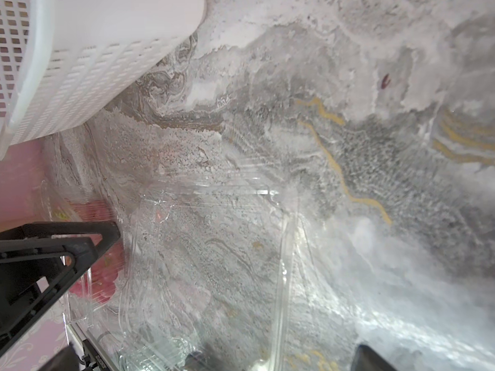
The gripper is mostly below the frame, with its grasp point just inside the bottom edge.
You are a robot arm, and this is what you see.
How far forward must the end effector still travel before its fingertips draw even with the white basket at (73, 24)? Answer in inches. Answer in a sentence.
In the gripper's forward direction, the gap from the tips to the white basket at (73, 24) measures 3.3 in.
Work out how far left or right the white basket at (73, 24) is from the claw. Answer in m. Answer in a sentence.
The side offset from the fingertips to the white basket at (73, 24) works out to 0.064 m to the left.
